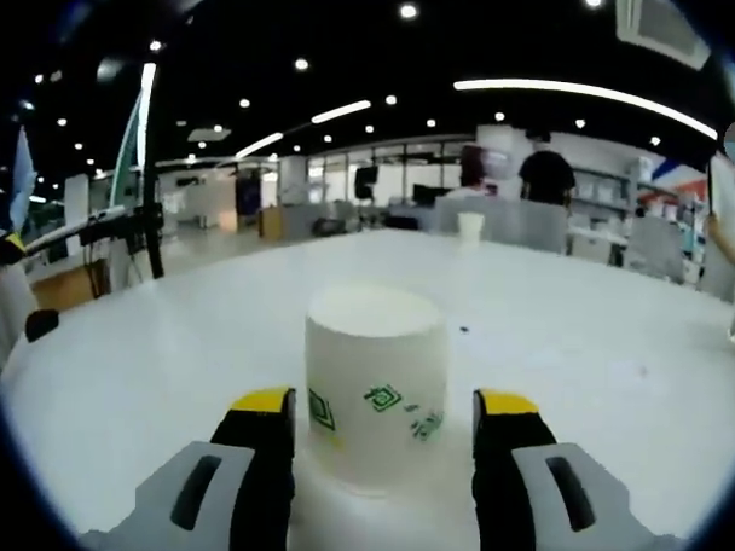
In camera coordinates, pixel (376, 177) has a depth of 428cm.
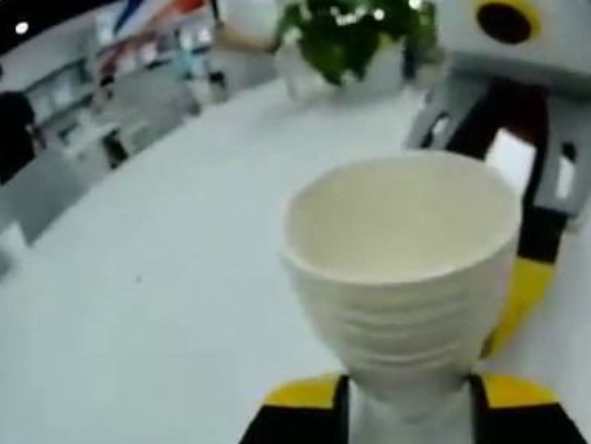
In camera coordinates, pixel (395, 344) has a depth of 8cm.
